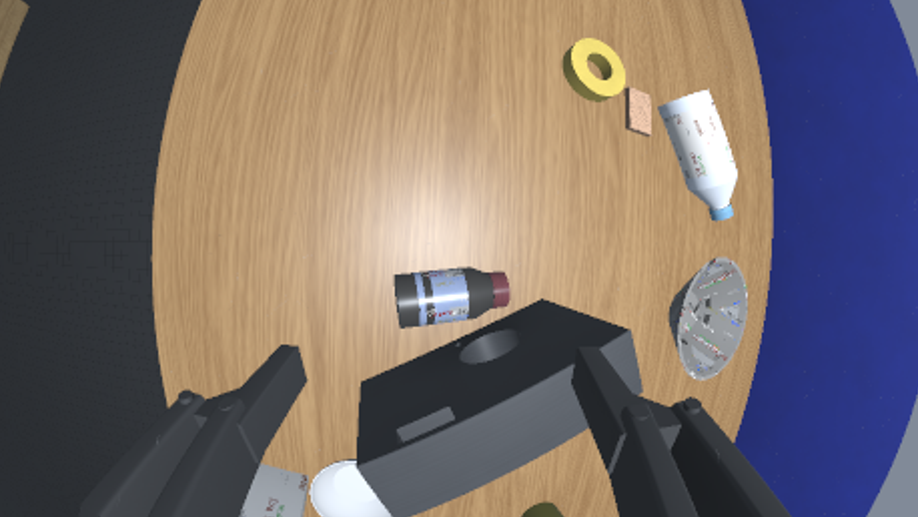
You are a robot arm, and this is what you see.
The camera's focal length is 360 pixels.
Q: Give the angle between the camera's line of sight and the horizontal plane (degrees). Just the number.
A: 76
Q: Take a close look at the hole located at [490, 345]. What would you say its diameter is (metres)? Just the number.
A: 0.05
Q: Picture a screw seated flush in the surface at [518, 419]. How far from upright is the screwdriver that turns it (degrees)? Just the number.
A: 0
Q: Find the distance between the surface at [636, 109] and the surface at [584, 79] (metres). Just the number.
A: 0.08
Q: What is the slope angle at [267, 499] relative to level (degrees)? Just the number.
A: 90
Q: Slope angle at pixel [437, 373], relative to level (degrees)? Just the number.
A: 90
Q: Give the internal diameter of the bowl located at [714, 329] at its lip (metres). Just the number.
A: 0.13
